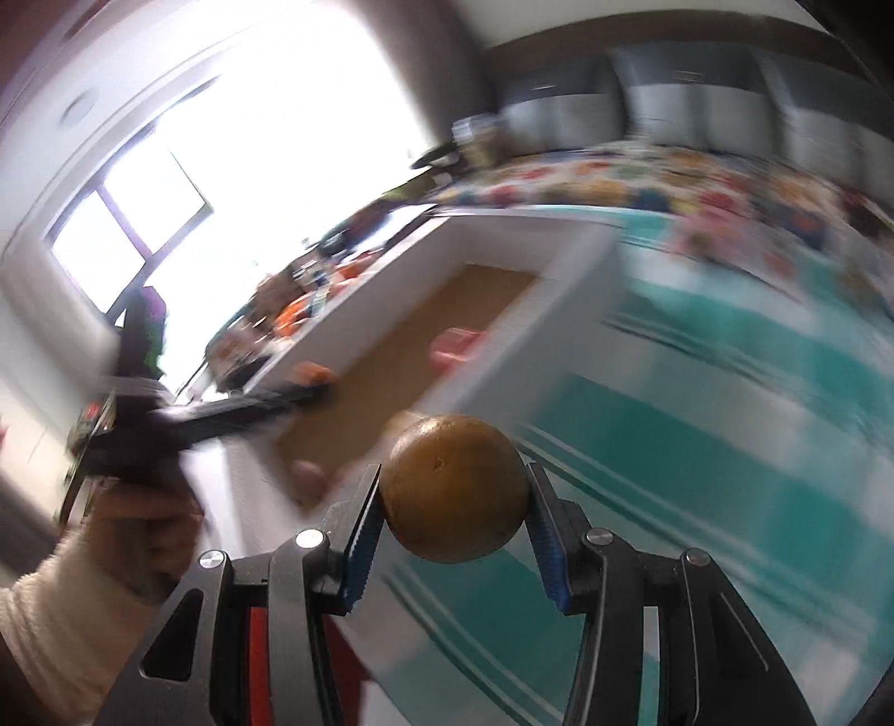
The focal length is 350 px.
Operator: Estimate the larger brownish-yellow round fruit's real width, not how big it looks in the image. Measure in centimetres. Format: JSON
Robot: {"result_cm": 4.4}
